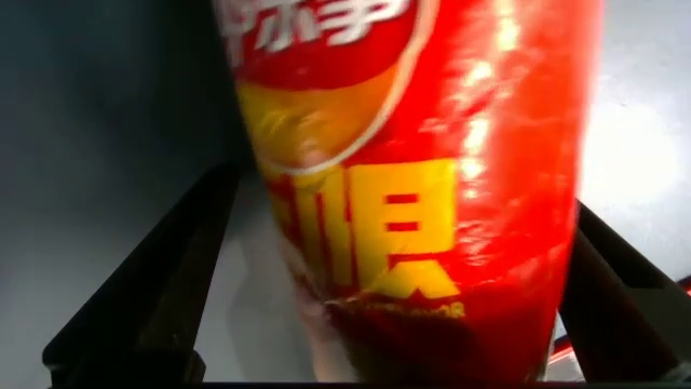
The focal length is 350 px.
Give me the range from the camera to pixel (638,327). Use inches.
Around 2.8 inches.
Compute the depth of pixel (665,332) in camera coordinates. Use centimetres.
It's roughly 6.8 centimetres from the lens.
